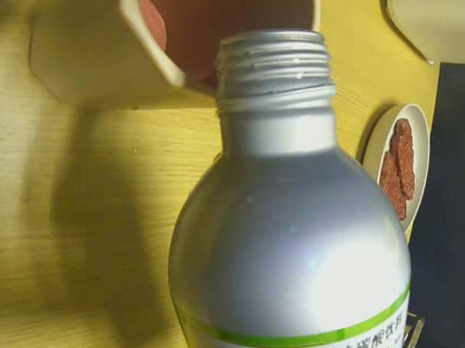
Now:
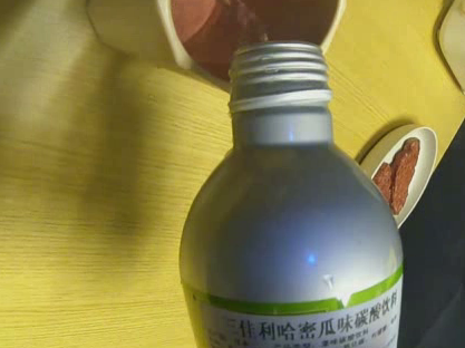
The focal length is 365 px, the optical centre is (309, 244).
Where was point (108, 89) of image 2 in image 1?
[85, 153]
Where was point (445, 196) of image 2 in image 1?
[446, 167]
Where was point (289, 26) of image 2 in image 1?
[265, 18]
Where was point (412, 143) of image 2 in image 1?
[402, 124]
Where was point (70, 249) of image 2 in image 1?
[111, 335]
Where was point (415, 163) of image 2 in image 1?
[411, 143]
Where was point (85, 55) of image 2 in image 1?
[46, 121]
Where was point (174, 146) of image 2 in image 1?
[178, 195]
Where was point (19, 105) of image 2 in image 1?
out of view
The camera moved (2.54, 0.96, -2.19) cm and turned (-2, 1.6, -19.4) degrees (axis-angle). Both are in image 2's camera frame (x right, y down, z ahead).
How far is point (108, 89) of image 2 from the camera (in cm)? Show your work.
In image 1: (85, 153)
Lens distortion: too large to triangulate
Depth by eye ≈ 18.6 cm
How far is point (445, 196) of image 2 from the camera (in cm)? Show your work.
In image 1: (446, 167)
Lens distortion: too large to triangulate
Depth by eye ≈ 68.6 cm
